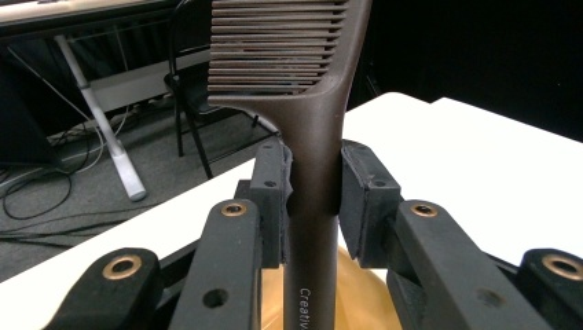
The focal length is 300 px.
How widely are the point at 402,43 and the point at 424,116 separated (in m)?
0.944

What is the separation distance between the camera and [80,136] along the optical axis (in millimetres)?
1668

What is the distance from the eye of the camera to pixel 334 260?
11.2 cm

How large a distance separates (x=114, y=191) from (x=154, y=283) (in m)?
1.479

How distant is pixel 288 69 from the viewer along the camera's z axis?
98 millimetres

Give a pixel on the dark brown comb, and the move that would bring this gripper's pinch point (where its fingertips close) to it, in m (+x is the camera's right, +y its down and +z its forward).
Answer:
(312, 171), offset (-0.003, 0.000, -0.013)

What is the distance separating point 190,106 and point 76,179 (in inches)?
32.08

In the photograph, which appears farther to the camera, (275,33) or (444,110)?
(444,110)

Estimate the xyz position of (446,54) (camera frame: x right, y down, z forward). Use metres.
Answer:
(0.576, -0.414, 1.106)

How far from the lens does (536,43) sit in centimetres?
86.8

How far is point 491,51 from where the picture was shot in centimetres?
97.6

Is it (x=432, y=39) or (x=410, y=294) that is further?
(x=432, y=39)

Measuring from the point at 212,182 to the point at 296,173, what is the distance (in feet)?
0.984

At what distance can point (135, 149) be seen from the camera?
157.4 centimetres

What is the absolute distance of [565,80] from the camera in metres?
0.847

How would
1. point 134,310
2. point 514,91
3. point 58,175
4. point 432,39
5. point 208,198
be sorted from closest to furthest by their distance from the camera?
point 134,310
point 208,198
point 514,91
point 432,39
point 58,175

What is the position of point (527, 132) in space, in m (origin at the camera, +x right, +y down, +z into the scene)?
(0.325, -0.045, 0.409)

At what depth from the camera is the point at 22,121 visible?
114.8cm
